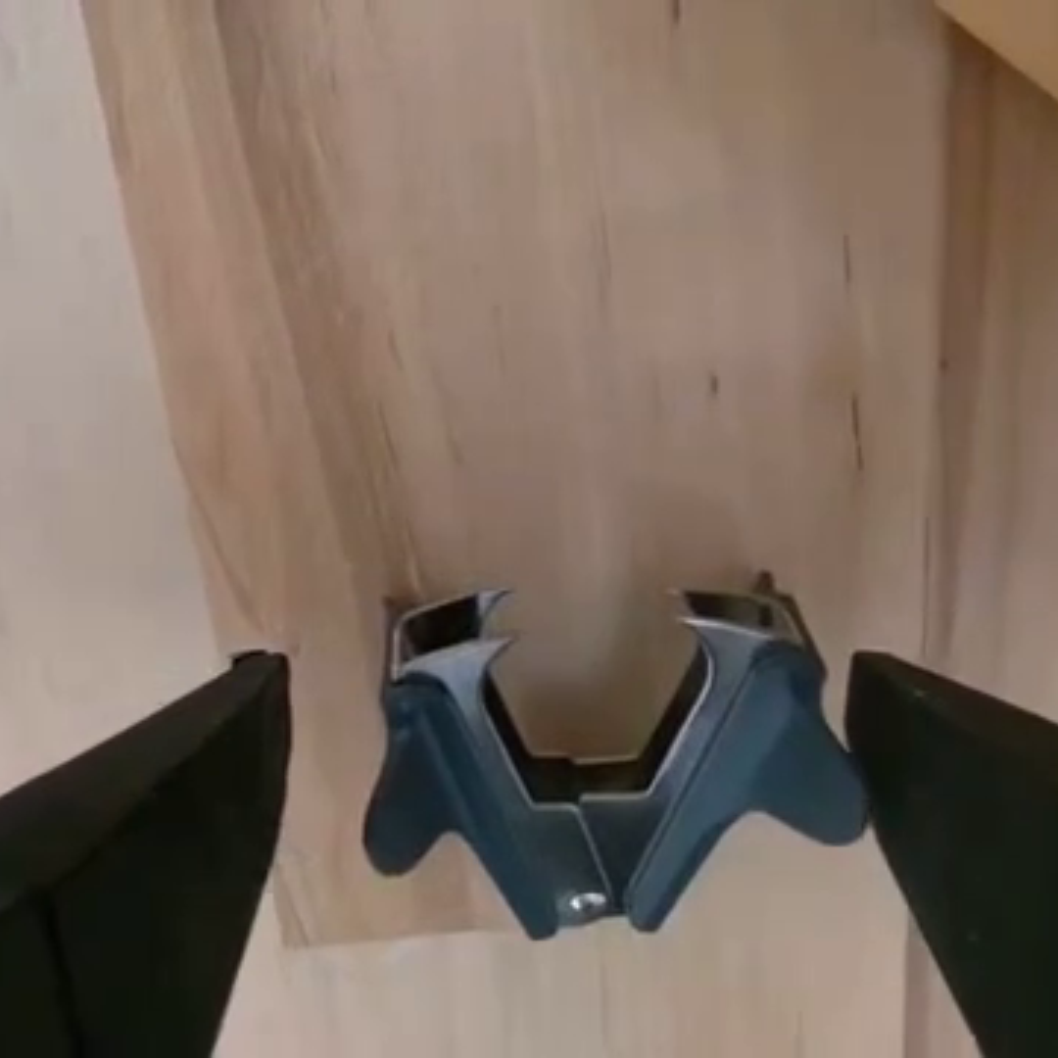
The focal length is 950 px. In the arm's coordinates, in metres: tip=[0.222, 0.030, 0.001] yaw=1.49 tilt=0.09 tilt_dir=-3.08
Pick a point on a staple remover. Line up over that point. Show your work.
Staple remover: pixel (595, 771)
Where the gripper would land: (571, 649)
Offset right in the image ≈ 0.002 m
Offset up in the image ≈ -0.012 m
Image right, in the arm's axes = (cos(yaw), sin(yaw)) = (cos(1.49), sin(1.49)) = (0.081, 0.997)
Image up, in the arm's axes = (-sin(yaw), cos(yaw)) = (-0.997, 0.081)
Move = offset right * image right + offset up * image up = 0.002 * (0.081, 0.997) + (-0.012) * (-0.997, 0.081) = (0.012, 0.001) m
Goal = tip + move = (0.222, 0.030) + (0.012, 0.001) = (0.234, 0.031) m
Length of the move = sqrt(0.012^2 + 0.001^2) = 0.012 m
Lined up before the move (within 0.02 m)? 0.012 < 0.02, so yes
